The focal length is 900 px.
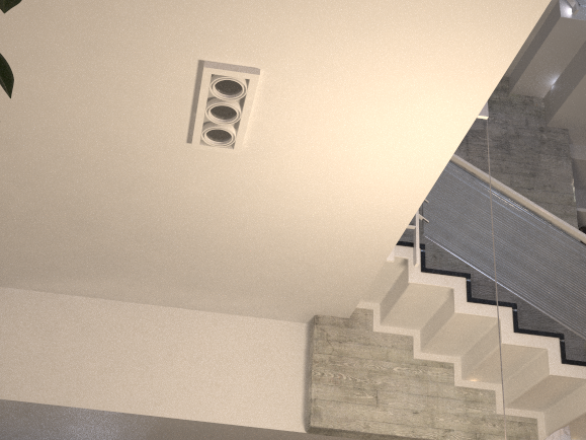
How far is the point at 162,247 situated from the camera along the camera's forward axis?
5.61 m

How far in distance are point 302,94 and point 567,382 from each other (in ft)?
9.27

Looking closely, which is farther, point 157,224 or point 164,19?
point 157,224

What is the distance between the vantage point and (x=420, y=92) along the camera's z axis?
4.20 m

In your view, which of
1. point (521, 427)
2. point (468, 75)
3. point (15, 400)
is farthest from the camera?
point (521, 427)

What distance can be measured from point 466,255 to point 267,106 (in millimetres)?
2058

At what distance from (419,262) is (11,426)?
10.5 ft

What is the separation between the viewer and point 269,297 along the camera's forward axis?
618 centimetres

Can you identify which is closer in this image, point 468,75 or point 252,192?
point 468,75

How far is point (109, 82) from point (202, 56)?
0.50 m

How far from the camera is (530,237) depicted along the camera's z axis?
596 cm

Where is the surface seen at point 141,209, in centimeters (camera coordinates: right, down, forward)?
(-89, -6, 520)

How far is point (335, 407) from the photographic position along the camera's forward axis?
6.07 m

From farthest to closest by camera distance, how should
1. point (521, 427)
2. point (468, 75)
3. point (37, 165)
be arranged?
point (521, 427) → point (37, 165) → point (468, 75)

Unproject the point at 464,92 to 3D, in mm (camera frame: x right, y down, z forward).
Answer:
(769, -569, 4189)

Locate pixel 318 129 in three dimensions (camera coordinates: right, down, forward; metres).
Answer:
(0.12, -0.44, 4.46)

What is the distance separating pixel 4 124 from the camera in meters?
4.52

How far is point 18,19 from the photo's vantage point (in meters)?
3.85

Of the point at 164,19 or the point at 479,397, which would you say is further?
the point at 479,397

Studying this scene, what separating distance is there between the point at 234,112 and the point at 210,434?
2.84m

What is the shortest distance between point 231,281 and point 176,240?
622 millimetres

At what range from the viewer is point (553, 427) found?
6.16 metres

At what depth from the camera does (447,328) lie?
600 cm
